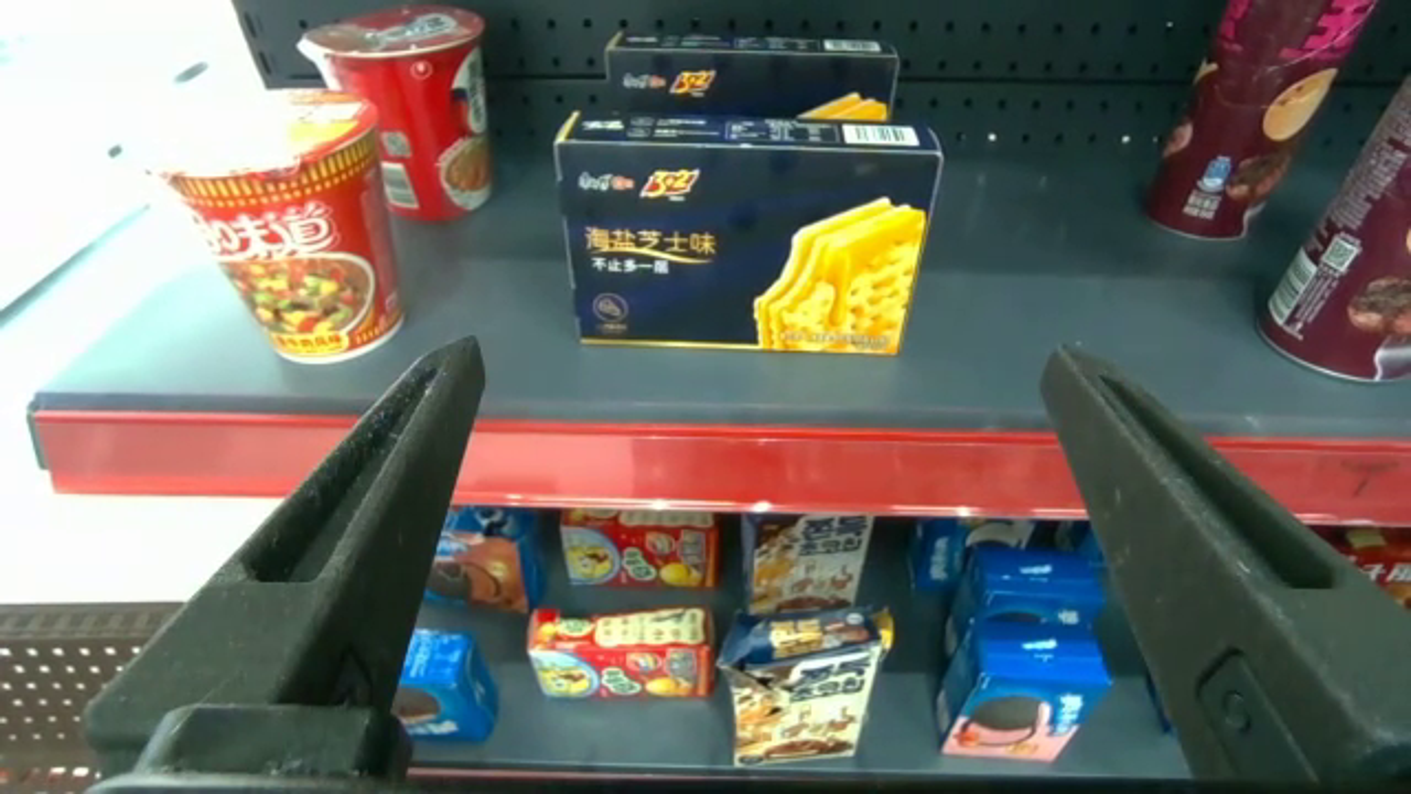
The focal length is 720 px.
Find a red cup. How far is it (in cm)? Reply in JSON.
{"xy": [393, 56], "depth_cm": 37.2}
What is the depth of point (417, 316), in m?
0.366
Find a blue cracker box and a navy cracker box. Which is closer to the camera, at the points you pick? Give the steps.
Blue cracker box: pixel (448, 695), depth ≈ 55.8 cm
Navy cracker box: pixel (746, 221), depth ≈ 30.0 cm
Comparison: 30.0 < 55.8
Closer: navy cracker box
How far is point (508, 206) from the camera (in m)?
0.455
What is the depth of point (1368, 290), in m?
0.318
